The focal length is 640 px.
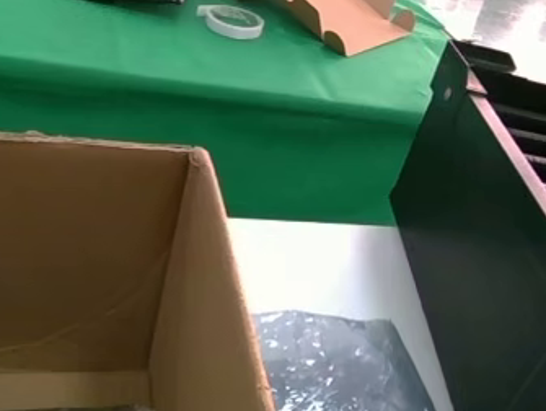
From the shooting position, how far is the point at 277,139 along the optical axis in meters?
0.83

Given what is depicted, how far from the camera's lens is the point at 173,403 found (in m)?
0.31

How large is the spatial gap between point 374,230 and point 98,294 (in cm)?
29.1

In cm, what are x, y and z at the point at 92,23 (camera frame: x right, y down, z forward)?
(-23.5, -23.7, 82.3)

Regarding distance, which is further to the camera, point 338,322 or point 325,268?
point 325,268

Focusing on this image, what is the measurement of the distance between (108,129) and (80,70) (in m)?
0.08

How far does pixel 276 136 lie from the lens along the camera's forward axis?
32.58 inches

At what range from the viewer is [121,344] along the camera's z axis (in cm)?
36.5

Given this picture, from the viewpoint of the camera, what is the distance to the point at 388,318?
480mm

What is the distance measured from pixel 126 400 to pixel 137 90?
1.503 ft

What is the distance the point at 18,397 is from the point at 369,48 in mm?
800

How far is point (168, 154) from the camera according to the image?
0.29 metres

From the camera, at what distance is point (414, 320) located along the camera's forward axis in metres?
0.49

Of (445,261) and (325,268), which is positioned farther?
(325,268)

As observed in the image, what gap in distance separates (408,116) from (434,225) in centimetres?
41.5

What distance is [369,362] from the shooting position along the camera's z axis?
16.64 inches

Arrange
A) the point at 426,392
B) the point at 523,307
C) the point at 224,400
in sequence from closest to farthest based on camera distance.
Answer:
the point at 224,400 → the point at 523,307 → the point at 426,392

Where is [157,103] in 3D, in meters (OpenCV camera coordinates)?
(-0.138, -0.122, 0.761)

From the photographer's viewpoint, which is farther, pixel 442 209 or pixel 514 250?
pixel 442 209

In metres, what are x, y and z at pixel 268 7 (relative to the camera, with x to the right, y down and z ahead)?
(-0.008, -0.325, 1.037)

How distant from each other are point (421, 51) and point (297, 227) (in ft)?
2.07

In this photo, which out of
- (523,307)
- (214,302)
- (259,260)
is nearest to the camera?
(214,302)

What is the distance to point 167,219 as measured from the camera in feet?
1.04
